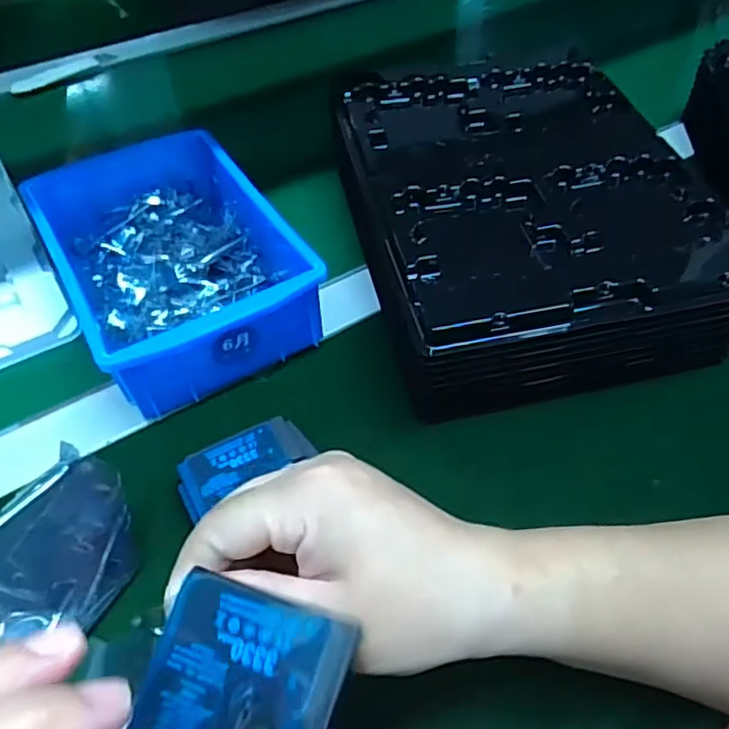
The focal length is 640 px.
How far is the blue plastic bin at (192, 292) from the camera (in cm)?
41.9
